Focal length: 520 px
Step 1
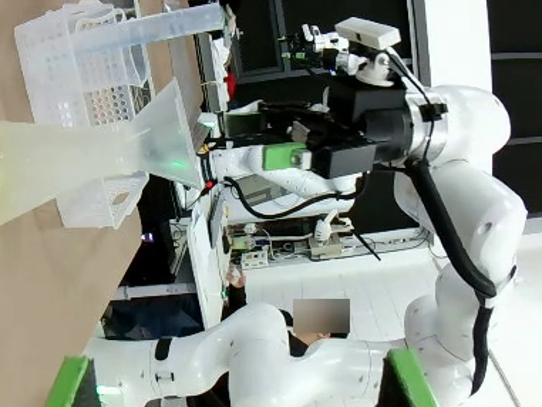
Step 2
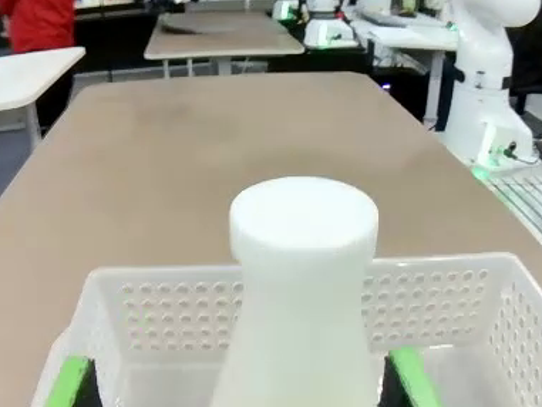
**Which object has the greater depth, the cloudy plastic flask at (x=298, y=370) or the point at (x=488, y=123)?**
the point at (x=488, y=123)

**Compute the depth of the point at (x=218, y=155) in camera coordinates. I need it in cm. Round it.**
roughly 67 cm

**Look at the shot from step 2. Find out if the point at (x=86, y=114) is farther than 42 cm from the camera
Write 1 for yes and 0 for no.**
1

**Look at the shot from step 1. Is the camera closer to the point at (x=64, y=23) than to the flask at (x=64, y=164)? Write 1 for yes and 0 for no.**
0

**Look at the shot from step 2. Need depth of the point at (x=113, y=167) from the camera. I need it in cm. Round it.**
roughly 63 cm

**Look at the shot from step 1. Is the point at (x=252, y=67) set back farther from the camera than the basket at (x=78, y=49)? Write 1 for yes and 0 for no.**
1

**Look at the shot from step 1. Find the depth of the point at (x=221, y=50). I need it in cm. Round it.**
roughly 361 cm

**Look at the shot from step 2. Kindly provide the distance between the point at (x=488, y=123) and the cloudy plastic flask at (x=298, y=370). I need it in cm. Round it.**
roughly 89 cm

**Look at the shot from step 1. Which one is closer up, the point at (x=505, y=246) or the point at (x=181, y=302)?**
the point at (x=505, y=246)

